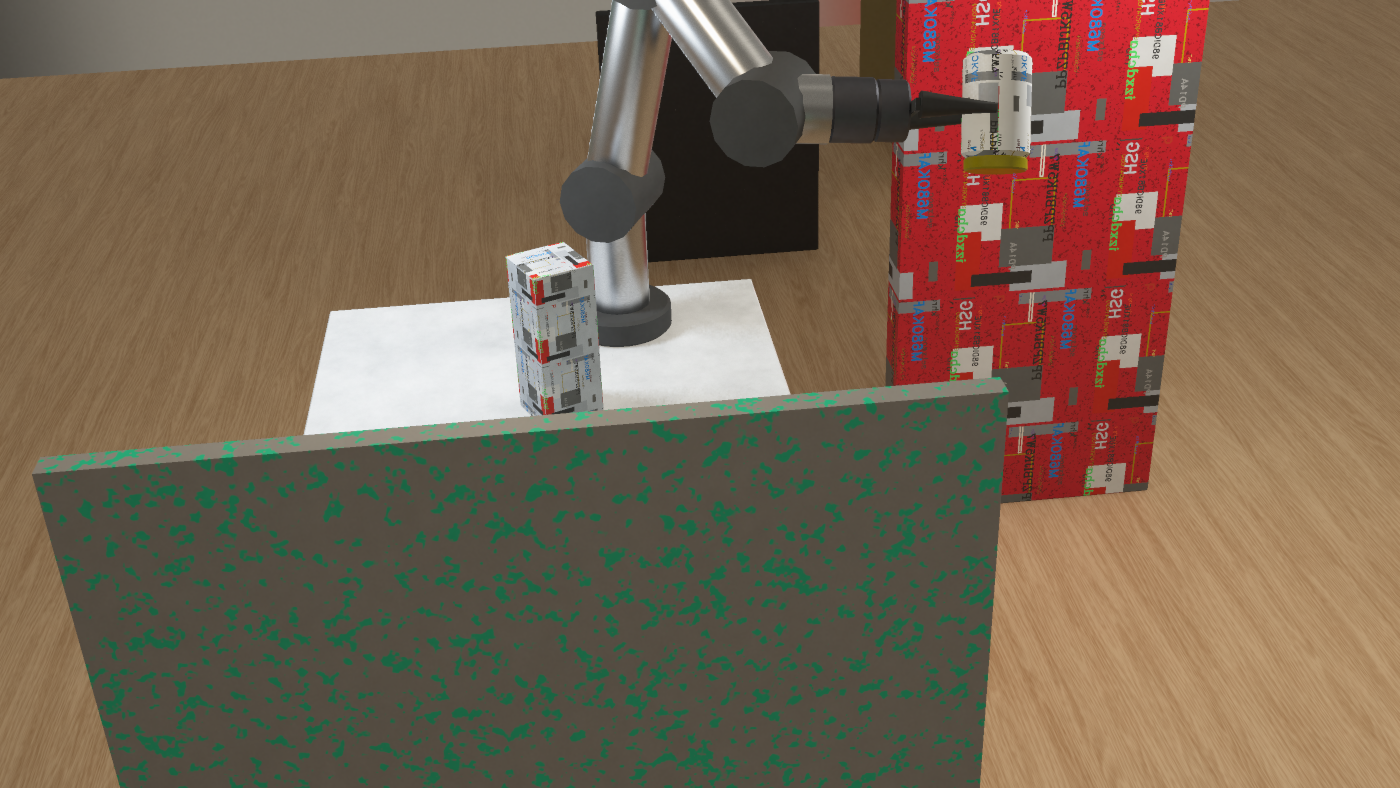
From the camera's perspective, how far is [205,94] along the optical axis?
18.439 ft

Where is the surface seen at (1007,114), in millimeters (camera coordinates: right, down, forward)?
(345, -313, 1746)

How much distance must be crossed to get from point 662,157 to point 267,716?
10.257 feet

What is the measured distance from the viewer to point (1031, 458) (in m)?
3.066

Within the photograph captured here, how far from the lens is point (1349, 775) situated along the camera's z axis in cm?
241.4

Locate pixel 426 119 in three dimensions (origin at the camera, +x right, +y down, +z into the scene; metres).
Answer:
(-0.930, -0.934, 5.299)

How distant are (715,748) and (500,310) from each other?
44.09 inches

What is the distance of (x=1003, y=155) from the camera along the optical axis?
5.748 ft

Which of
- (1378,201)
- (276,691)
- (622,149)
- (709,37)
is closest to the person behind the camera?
(276,691)

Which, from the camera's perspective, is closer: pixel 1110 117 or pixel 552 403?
pixel 552 403

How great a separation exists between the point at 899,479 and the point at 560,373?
2.778ft

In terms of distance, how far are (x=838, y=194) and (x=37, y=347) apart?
2.225m

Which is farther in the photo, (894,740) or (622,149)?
(622,149)

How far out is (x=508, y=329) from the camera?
2.076 meters

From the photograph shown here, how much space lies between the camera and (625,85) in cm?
186.7

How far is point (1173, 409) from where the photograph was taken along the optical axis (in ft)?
11.220

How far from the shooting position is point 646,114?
1.895m
